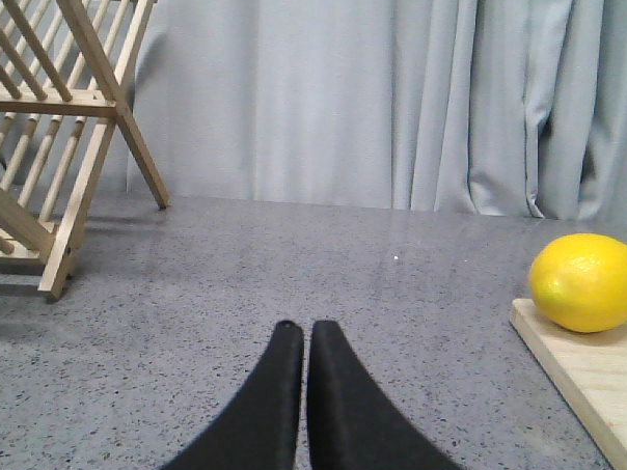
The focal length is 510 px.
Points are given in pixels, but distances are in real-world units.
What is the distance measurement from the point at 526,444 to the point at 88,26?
1.351 feet

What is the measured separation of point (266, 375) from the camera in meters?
0.089

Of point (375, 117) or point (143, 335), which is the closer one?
point (143, 335)

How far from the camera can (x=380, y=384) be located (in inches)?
12.50

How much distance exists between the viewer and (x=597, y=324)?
1.090 ft

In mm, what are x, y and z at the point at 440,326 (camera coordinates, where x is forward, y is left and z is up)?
(393, -96, -69)

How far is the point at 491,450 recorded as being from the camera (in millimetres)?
269

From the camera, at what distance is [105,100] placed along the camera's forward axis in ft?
1.513

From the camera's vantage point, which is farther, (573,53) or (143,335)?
(573,53)

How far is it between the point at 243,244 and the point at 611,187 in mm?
507

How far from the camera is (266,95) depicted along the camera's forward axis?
27.70 inches

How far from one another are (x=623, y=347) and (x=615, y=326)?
0.016 meters

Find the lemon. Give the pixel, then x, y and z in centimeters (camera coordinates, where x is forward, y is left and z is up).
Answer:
[584,282], at (32.6, -16.9, -3.0)

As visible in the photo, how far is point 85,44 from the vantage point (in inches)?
15.63

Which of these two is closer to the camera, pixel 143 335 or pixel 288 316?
pixel 143 335

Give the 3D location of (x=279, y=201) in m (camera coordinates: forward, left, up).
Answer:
(0.728, 0.048, 0.048)

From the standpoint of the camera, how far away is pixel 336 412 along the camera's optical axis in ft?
0.260

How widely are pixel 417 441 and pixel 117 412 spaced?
24.9 cm
